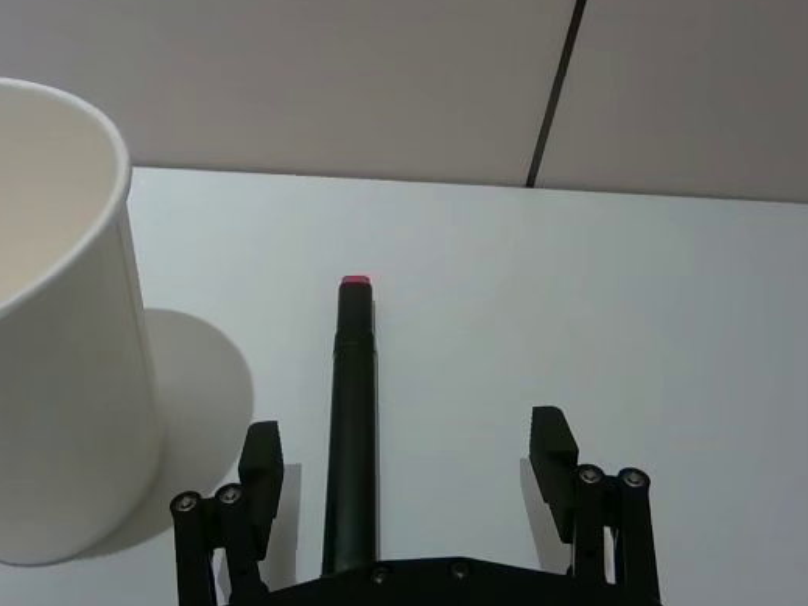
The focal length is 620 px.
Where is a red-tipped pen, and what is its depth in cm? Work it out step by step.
Pixel: (351, 440)
Edges: (331, 425), (377, 427)
Span in the image = √((377 − 331)² + (427 − 425)²) = 46 px
Real span ≈ 1.6 cm
Distance = focal length × real span / span in the image = 620 × 1.6 / 46 = 21.6 cm
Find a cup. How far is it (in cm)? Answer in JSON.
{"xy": [7, 346], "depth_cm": 11.2}
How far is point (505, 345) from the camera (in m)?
0.251
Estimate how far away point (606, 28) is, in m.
0.262
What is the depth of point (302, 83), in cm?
28.2
